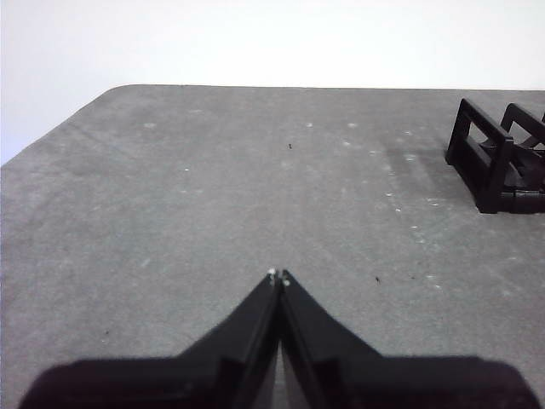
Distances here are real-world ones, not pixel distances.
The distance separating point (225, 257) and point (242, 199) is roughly 91 mm.
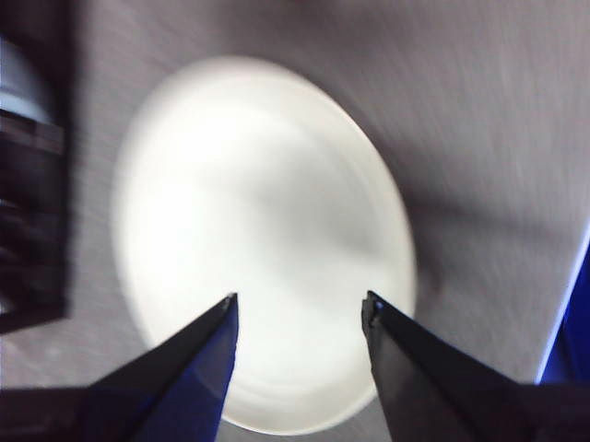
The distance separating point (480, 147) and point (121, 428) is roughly 175 mm.
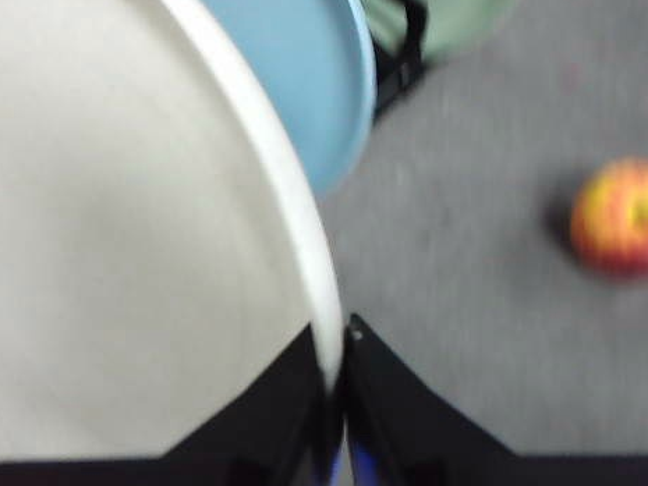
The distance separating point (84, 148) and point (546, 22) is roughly 448 mm.
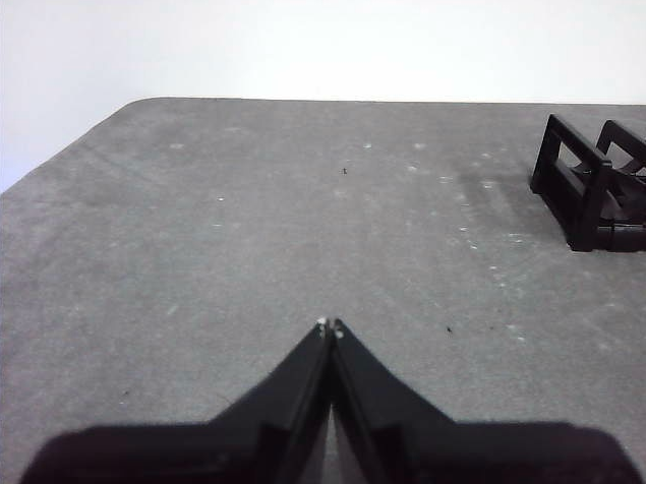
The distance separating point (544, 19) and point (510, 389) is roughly 618 mm.
